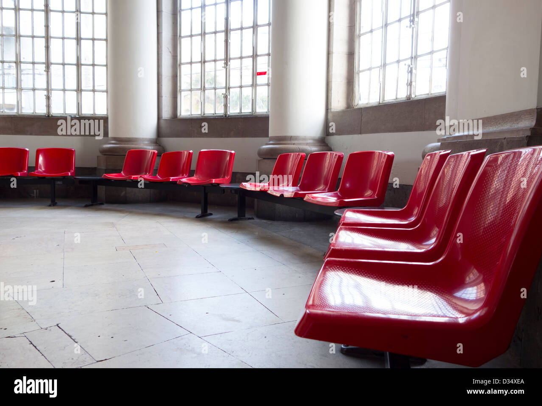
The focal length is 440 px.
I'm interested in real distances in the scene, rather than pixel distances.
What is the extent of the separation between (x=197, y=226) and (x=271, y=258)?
200 centimetres

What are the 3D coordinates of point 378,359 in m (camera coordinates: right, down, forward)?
(0.48, 0.71, 1.97)

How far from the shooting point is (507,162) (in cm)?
140

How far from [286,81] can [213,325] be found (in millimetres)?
4892

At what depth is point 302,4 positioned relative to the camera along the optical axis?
20.9 feet

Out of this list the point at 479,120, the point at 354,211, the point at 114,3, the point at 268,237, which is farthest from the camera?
the point at 114,3

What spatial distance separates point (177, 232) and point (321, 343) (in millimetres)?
3388

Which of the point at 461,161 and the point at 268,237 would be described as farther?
the point at 268,237

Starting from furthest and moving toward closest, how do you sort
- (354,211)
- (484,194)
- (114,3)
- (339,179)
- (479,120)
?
(114,3)
(339,179)
(354,211)
(479,120)
(484,194)

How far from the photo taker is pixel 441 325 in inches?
43.6

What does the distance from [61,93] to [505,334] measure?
10150mm

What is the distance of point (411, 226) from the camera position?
240 cm

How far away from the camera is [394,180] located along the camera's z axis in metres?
5.66

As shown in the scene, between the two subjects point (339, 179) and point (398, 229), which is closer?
point (398, 229)

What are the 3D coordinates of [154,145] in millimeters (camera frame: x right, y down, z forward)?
(-2340, -1153, 8771)

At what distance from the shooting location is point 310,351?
203 cm

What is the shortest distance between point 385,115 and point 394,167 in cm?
76

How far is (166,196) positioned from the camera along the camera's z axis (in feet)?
29.5

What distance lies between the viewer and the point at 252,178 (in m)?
7.89

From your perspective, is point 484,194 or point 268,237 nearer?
point 484,194

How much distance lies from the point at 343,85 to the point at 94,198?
4846mm

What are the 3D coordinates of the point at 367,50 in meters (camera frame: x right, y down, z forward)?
(1.46, -2.32, 6.64)

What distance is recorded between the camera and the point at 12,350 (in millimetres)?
2005
